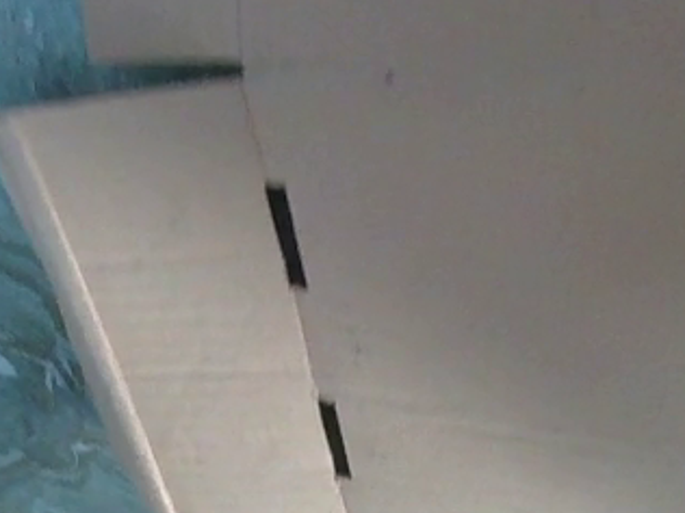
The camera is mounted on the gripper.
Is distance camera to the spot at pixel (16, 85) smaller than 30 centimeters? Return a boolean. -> True
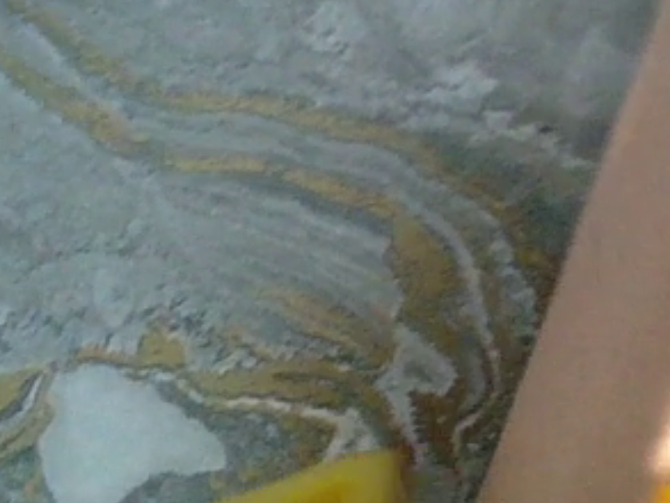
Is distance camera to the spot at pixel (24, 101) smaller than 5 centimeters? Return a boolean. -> False
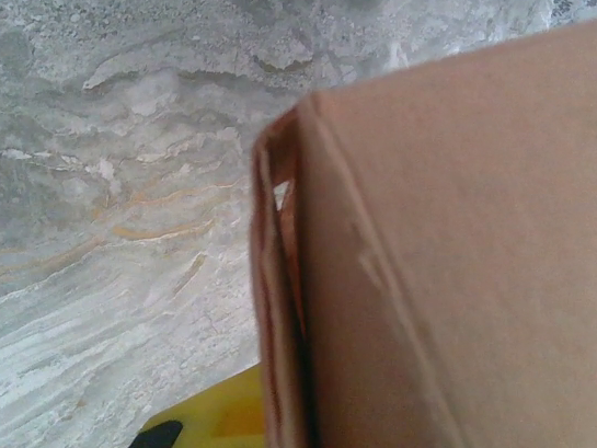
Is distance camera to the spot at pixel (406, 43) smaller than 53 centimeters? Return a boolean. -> True
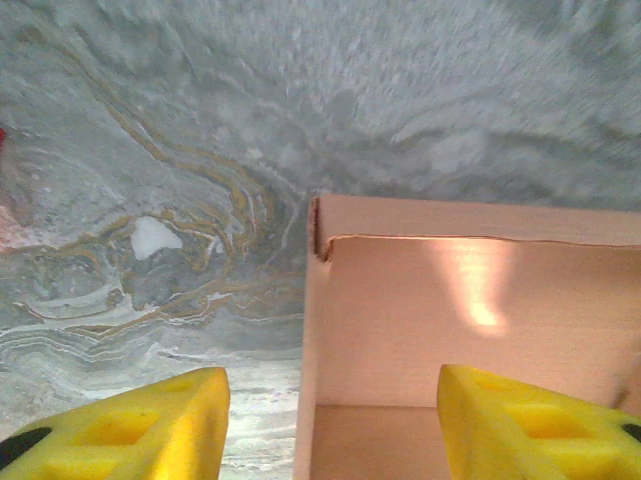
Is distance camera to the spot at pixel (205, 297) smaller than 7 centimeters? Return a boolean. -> False
